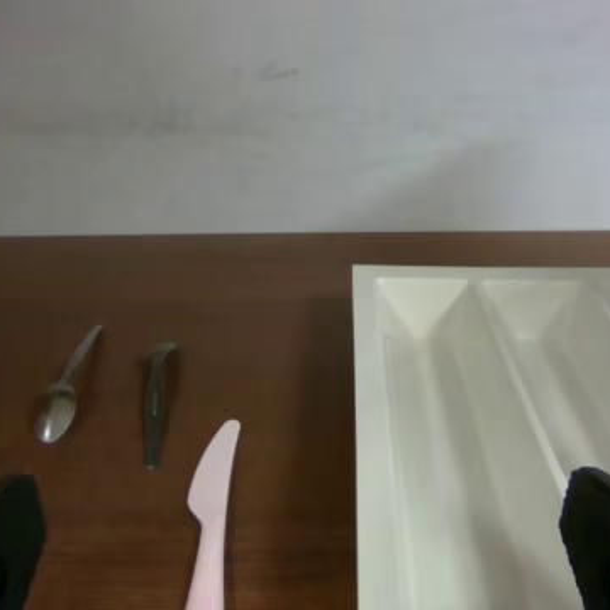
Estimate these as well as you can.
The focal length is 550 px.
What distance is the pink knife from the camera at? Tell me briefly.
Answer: Close to 30.5 cm.
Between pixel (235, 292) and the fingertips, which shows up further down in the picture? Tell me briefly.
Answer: In the picture, the fingertips appear further down.
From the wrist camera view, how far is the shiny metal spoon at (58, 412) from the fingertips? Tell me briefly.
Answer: Something like 30.8 cm.
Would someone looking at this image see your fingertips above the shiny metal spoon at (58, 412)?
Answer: No.
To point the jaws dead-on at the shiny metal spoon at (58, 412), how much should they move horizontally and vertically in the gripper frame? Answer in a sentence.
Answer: Move the gripper 16.1 cm to the left and 14.6 cm down.
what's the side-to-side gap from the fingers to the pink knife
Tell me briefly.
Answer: About 5.4 cm to the left.
